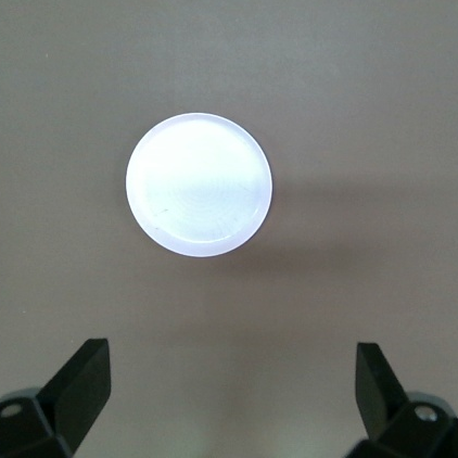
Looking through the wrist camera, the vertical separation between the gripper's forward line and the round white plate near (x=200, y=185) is 33 millimetres up.
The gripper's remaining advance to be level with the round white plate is 391 millimetres.
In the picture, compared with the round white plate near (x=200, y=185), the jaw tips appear lower.
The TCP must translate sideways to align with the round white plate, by 69 millimetres left.
